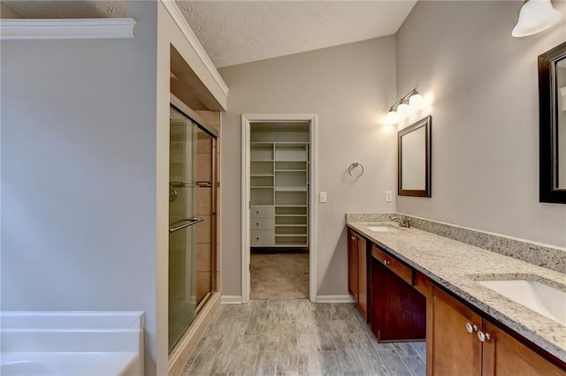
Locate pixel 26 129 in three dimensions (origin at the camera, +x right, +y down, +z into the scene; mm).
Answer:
(-1376, -315, 1330)

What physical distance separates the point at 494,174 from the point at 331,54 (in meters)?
2.02

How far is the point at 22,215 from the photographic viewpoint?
1328 mm

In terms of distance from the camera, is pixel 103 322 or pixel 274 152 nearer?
pixel 103 322

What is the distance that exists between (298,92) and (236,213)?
150cm

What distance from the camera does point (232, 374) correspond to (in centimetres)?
166

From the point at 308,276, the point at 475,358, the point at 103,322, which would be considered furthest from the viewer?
the point at 308,276

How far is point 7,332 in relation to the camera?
130 centimetres

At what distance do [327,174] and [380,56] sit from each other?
1.43 meters

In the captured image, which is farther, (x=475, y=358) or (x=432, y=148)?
(x=432, y=148)

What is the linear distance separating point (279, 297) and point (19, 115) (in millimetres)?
2629

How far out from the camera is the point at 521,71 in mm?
1283

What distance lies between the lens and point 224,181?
2.74 m

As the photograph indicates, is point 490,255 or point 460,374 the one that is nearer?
point 460,374

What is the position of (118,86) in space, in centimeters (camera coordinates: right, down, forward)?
(-89, -55, 135)

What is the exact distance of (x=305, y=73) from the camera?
2.74 metres

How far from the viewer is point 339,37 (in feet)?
8.38

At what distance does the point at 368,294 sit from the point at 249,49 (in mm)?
2520

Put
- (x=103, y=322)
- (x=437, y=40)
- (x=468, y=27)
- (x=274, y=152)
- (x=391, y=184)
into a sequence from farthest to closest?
(x=274, y=152) > (x=391, y=184) > (x=437, y=40) > (x=468, y=27) > (x=103, y=322)

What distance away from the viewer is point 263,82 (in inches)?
108

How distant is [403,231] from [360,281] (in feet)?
1.96

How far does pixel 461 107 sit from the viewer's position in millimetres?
1743

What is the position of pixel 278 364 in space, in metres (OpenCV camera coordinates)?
(-0.03, 1.25, 1.75)
